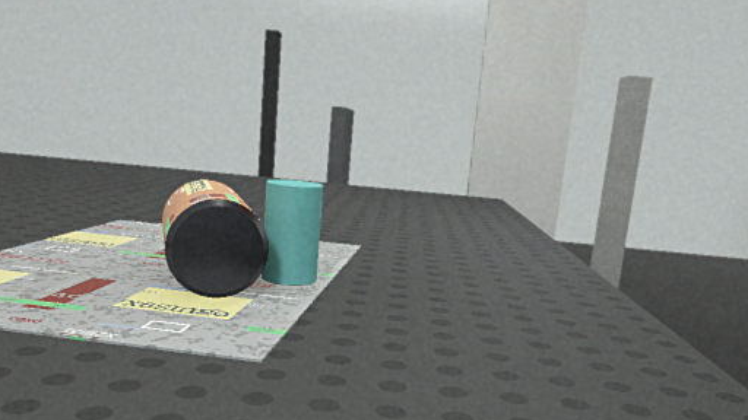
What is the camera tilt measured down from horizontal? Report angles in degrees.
7 deg

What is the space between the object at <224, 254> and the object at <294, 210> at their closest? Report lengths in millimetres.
5 mm

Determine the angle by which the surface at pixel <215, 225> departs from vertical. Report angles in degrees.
0 deg

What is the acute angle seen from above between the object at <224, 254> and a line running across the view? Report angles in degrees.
72 deg

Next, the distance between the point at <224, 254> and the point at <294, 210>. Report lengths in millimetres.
69 mm

